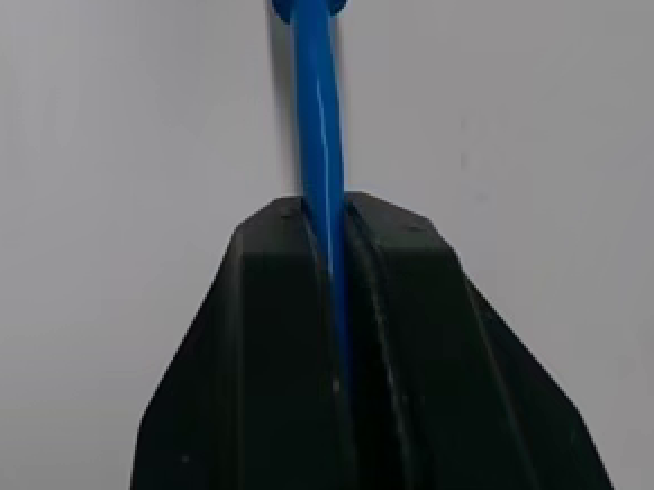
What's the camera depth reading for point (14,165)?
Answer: 115 millimetres or so.
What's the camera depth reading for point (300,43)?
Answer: 118 millimetres or so.
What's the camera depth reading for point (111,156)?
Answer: 118 millimetres or so.
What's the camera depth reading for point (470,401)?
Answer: 69 millimetres or so.
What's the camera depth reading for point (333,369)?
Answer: 70 millimetres or so.
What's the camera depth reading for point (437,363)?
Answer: 71 millimetres or so.
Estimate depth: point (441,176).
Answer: Looks like 128 millimetres.
